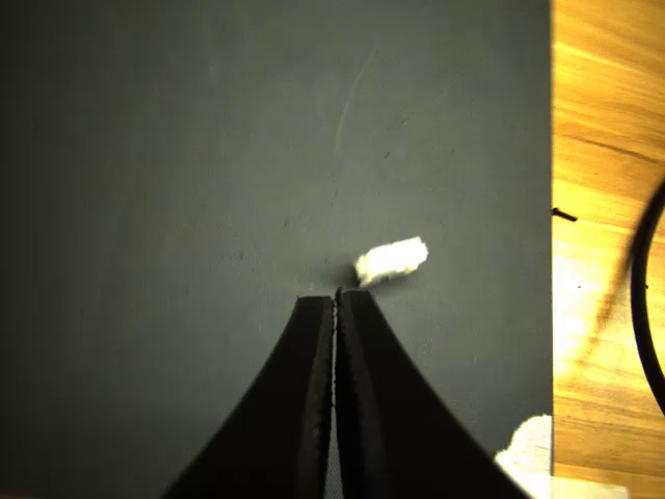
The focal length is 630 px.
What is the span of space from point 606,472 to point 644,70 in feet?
0.827

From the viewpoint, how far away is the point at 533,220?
1.122 ft

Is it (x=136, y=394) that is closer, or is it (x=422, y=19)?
(x=136, y=394)

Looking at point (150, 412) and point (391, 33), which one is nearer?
point (150, 412)

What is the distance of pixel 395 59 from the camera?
0.382 m

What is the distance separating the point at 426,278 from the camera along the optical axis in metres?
0.319

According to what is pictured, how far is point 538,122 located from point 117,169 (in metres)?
0.239

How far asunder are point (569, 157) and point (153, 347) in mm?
251

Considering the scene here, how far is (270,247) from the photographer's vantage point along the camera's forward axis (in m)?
0.320

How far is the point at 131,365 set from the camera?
0.945 feet

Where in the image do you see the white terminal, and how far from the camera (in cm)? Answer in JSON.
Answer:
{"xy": [392, 260], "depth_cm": 27.8}

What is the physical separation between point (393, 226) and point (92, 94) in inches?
7.14

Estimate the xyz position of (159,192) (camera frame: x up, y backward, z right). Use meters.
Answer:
(0.029, -0.326, -0.090)

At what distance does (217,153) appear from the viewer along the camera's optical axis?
34.1cm

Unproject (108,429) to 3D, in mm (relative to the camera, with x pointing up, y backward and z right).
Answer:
(-78, -278, -98)

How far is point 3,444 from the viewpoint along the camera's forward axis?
0.879 ft

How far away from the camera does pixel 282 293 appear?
31.0cm
